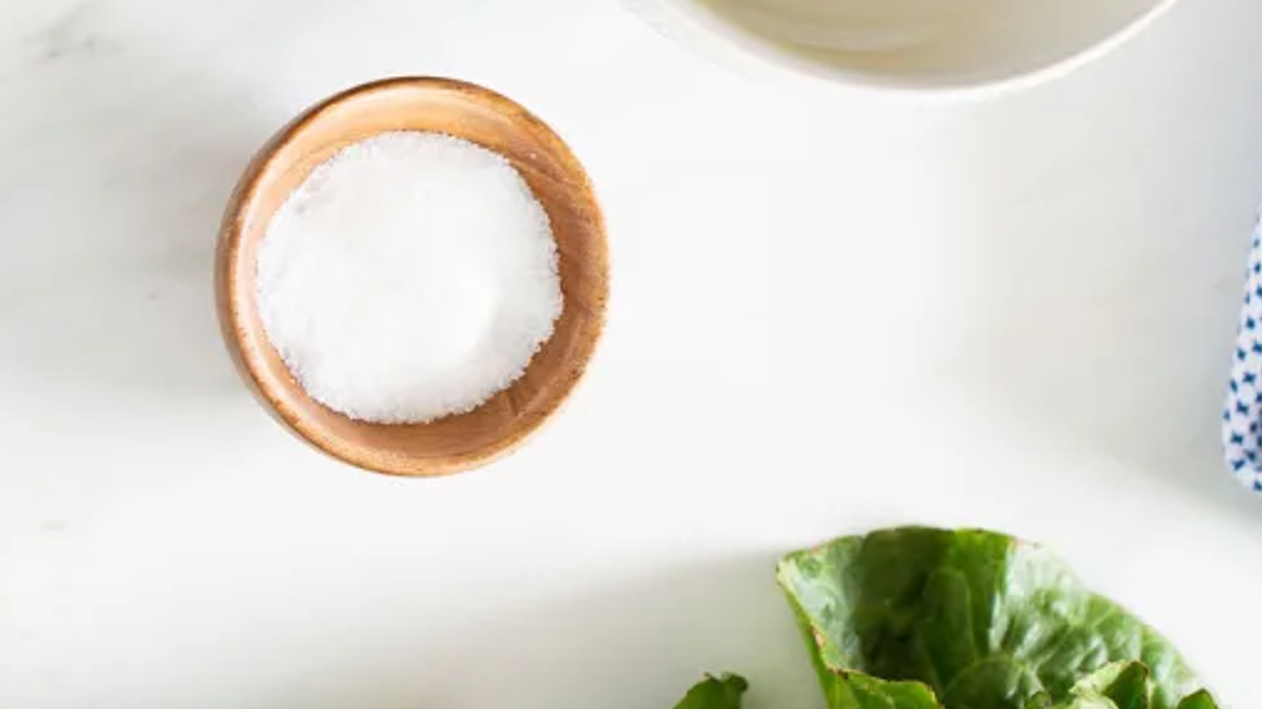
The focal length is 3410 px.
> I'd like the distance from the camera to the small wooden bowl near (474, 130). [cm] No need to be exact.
Approx. 55 cm.
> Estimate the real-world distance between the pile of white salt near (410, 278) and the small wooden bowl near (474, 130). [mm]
Approx. 26 mm.
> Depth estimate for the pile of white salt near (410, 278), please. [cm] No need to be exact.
Approx. 55 cm.
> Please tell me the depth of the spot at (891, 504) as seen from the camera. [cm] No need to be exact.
Approx. 58 cm.
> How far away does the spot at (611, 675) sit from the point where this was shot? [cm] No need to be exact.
Approx. 57 cm.
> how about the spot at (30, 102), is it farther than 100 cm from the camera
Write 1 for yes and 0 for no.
0
